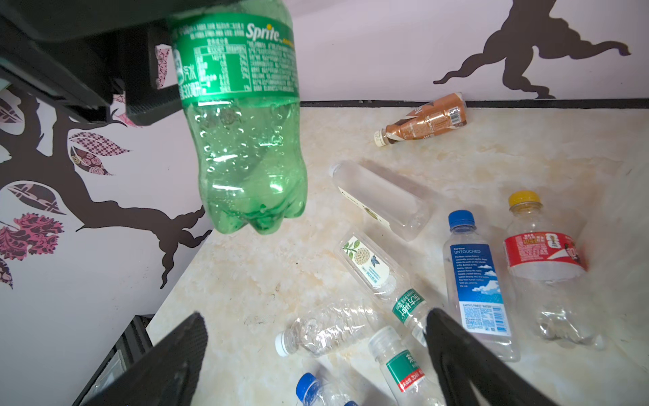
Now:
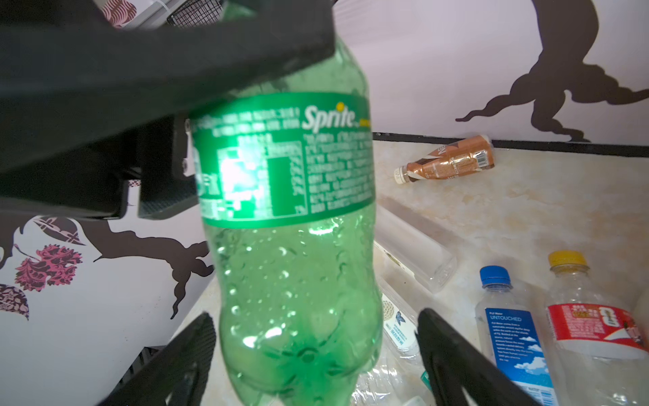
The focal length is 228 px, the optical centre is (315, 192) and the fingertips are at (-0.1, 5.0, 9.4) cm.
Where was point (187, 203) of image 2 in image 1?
[166, 108]
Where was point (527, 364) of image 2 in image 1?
[482, 287]
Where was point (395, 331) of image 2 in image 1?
[370, 272]
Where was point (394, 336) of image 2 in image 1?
[369, 276]
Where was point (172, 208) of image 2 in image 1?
[153, 110]
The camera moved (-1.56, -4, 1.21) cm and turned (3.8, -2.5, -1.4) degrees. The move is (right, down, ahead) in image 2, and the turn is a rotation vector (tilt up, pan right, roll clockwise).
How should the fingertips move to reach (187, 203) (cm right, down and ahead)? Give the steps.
In image 1: (166, 108)
Lens distortion: small
Without the rotation = (166, 108) rotated by (-3.8, 2.5, 1.4) degrees = (185, 123)
Shift in y = 123 - 203 = -80 px
Pixels from centre = 123 - 192 = -69 px
Depth = (focal length * move down - pixels from centre * move ahead) / shift = (228 * (-4) - (-69) * 1.21) / (-80) = (-912 - (-83.49)) / (-80) = -828.51 / (-80) = 10.4 cm
Right of the camera = (x - centre x) * depth / focal length = (187 - 315) * 10.4 / 228 = -5.8 cm
Down from the camera = (y - centre y) * depth / focal length = (203 - 192) * 10.4 / 228 = 0.5 cm
From the fingertips = (right, down, depth) - fingertips = (-5.8, 0.5, 10.4) - (-0.1, 5.0, 9.4) = (-5.7, -4.5, 1.0) cm
If I closed now, would that point be between the fingertips? no
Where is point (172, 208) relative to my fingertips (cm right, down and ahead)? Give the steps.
In image 1: (153, 110)
Lens distortion: small
Without the rotation = (153, 110) rotated by (-3.8, 2.5, 1.4) degrees = (172, 125)
Shift in y = 125 - 208 = -83 px
Pixels from centre = 125 - 192 = -67 px
Depth = (focal length * move down - pixels from centre * move ahead) / shift = (228 * (-4) - (-67) * 1.21) / (-83) = (-912 - (-81.07)) / (-83) = -830.93 / (-83) = 10.0 cm
Right of the camera = (x - centre x) * depth / focal length = (172 - 315) * 10.0 / 228 = -6.3 cm
Down from the camera = (y - centre y) * depth / focal length = (208 - 192) * 10.0 / 228 = 0.7 cm
From the fingertips = (right, down, depth) - fingertips = (-6.3, 0.7, 10.0) - (-0.1, 5.0, 9.4) = (-6.2, -4.3, 0.6) cm
If I closed now, would that point be between the fingertips? no
